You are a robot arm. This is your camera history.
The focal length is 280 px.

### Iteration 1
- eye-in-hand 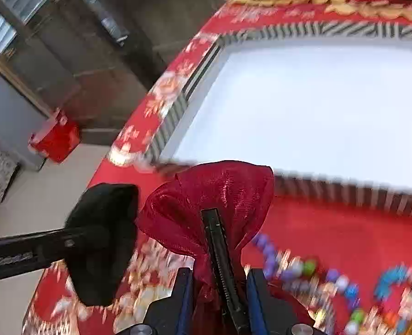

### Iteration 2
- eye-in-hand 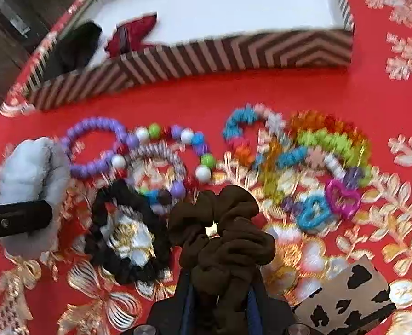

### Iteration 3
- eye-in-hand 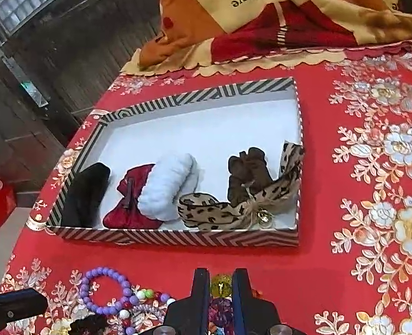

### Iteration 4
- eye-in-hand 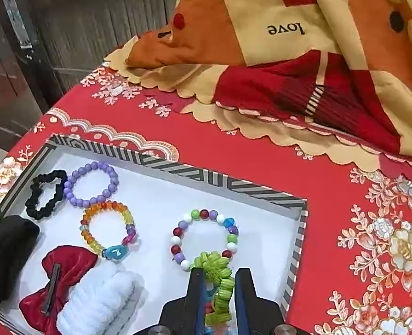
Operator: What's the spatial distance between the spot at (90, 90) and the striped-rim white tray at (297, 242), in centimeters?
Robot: 42.0cm.
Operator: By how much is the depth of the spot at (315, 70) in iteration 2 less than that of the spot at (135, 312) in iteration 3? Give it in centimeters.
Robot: 6.2cm.
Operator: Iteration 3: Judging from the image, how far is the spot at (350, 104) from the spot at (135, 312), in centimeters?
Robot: 36.8cm.
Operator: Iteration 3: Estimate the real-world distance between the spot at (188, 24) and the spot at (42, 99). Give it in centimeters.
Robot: 96.9cm.
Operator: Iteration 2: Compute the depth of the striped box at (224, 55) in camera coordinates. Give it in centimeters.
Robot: 20.0cm.
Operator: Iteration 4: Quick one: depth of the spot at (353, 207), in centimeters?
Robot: 29.0cm.
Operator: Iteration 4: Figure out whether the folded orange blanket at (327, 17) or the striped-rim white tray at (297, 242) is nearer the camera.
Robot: The striped-rim white tray.
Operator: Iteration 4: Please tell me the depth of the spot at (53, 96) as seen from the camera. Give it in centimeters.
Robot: 118.0cm.
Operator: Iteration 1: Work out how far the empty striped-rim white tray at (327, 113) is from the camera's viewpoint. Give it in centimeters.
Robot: 26.1cm.
